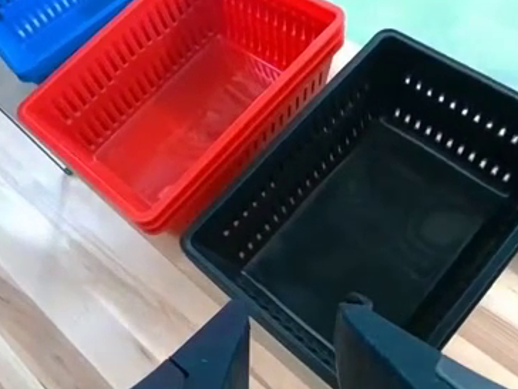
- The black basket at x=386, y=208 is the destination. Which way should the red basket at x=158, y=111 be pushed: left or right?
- right
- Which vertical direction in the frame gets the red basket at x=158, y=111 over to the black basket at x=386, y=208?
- down
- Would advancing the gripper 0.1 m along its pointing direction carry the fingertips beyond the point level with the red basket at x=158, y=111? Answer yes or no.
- no
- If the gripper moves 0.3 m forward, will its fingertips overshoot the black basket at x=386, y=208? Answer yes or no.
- yes
